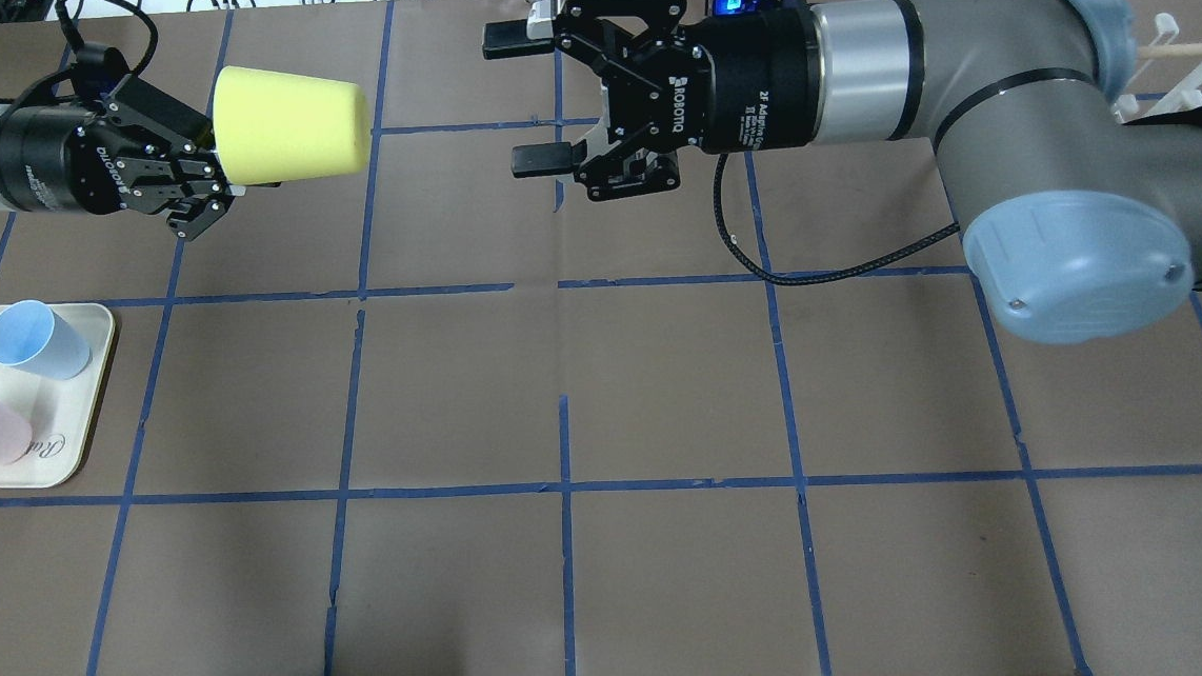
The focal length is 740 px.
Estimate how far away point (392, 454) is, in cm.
81.0
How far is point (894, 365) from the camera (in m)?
0.824
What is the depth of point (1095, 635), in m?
0.703
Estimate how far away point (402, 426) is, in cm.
82.4
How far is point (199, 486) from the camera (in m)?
0.805
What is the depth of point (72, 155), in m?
0.481
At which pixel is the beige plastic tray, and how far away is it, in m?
(5, 395), 0.865 m
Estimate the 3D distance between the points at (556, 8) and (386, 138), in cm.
65.2
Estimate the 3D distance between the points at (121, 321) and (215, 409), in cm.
18.1
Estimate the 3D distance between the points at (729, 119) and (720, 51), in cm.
3.5
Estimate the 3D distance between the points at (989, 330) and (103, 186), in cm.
87.8
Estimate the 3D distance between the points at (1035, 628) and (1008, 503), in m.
0.116
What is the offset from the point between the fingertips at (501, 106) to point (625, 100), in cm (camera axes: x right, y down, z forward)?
7.0, 0.1, -1.9
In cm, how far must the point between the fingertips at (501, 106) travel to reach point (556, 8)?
7.6
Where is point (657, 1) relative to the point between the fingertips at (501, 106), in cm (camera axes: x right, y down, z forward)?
7.9, -3.2, -7.3
